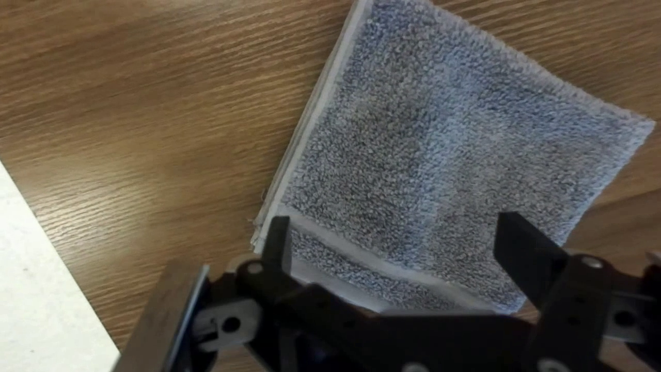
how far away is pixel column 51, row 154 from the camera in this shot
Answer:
22.7 centimetres
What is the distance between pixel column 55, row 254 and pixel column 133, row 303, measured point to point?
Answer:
6.0 centimetres
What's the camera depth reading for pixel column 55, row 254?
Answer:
25.3 centimetres
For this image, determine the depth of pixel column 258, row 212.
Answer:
22.9 centimetres
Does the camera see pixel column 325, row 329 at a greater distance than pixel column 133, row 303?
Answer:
No
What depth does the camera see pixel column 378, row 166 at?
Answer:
19.5 centimetres
